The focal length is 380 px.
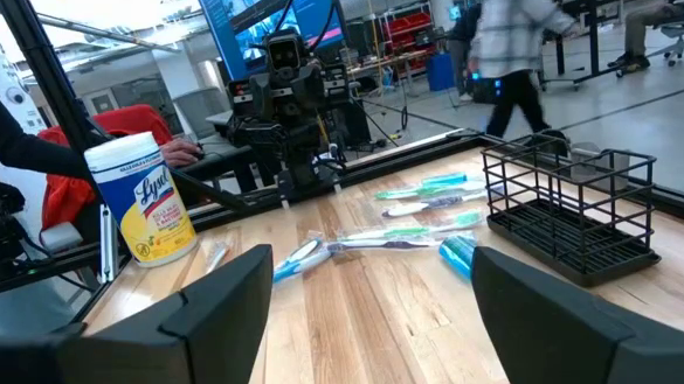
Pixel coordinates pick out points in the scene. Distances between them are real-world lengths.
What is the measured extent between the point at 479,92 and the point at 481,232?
16.229ft

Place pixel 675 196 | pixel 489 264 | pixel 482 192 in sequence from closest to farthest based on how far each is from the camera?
pixel 489 264 → pixel 675 196 → pixel 482 192

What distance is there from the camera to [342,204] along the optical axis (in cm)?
68.3

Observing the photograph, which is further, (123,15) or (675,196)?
(123,15)

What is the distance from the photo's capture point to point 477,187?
0.595m

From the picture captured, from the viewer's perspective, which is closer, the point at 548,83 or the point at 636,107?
the point at 636,107

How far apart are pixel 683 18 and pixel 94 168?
572.6 centimetres

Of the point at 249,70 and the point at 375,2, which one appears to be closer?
the point at 249,70

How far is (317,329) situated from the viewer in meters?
0.379

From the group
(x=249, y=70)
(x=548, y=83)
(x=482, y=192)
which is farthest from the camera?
(x=548, y=83)

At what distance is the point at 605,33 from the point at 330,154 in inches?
216.99

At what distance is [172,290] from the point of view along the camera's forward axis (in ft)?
1.761

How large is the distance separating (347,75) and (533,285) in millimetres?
556

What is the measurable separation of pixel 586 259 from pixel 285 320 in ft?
0.996

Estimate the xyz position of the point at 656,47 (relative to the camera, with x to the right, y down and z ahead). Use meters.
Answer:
(3.746, -1.725, 4.543)

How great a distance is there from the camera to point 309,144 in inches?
28.60

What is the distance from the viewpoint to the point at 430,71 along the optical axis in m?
5.692

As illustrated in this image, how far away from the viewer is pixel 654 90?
3.659 m

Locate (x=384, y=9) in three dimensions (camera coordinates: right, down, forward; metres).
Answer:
(0.578, -2.504, 5.219)

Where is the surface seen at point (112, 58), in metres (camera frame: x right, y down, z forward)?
(-2.880, -1.675, 4.705)

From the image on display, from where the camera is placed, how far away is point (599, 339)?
6.1cm

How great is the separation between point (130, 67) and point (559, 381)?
223.48 inches

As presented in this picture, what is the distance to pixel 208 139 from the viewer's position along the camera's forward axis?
1403 millimetres
